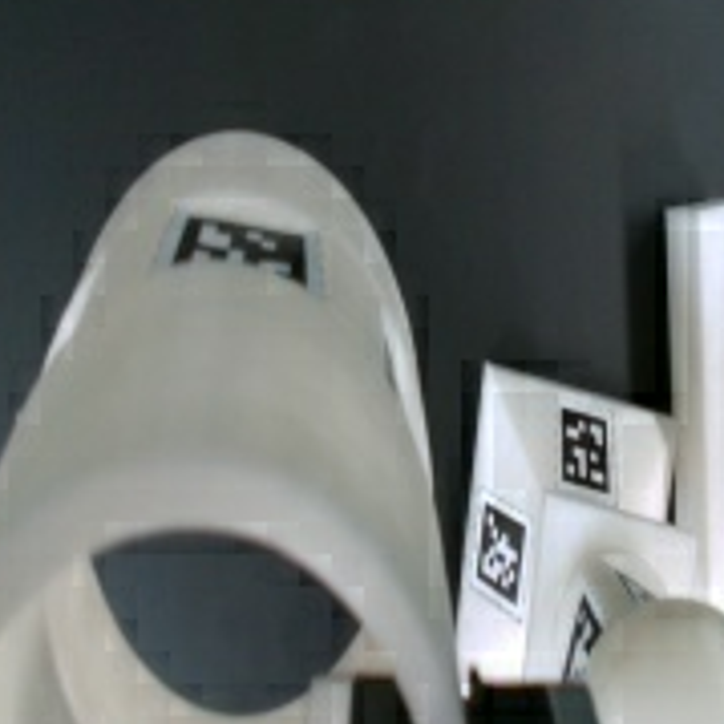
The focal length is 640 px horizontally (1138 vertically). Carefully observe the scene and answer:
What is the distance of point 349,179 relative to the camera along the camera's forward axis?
0.914 ft

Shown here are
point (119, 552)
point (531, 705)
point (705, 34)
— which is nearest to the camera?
point (531, 705)

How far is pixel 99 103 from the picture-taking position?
279 millimetres

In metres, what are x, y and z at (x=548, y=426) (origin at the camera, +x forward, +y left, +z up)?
(0.269, -0.080, -0.016)

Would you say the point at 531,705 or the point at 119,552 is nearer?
the point at 531,705

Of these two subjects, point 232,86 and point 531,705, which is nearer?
point 531,705

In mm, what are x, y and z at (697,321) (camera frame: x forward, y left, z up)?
(252, -136, 9)

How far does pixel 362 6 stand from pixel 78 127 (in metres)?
0.123

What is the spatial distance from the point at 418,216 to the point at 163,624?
15.5cm

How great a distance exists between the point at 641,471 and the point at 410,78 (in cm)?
13.9

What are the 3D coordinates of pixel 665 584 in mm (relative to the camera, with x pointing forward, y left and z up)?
(220, -108, -44)

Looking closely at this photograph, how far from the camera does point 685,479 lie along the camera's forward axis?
10.67 inches

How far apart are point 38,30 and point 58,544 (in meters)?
0.241

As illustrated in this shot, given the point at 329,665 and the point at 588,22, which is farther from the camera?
the point at 329,665

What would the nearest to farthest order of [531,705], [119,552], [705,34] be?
[531,705] → [705,34] → [119,552]

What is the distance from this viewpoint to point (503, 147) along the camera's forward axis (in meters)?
0.276

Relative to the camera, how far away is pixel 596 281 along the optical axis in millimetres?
279

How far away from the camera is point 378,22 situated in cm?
27.3

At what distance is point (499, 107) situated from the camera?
0.901 ft

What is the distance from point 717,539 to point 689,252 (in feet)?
0.222

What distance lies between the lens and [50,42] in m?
0.278

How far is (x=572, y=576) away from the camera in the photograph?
0.723ft
